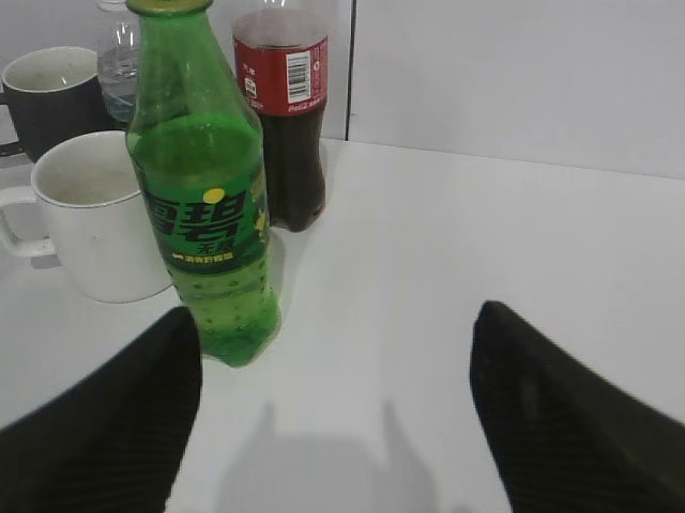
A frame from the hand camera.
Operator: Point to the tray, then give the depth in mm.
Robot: No tray in view, so I can't say.
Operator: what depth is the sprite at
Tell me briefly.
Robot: 236mm, roughly.
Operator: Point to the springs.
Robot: I can't see the springs here.
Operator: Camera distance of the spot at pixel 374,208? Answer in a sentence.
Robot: I'd estimate 439mm.
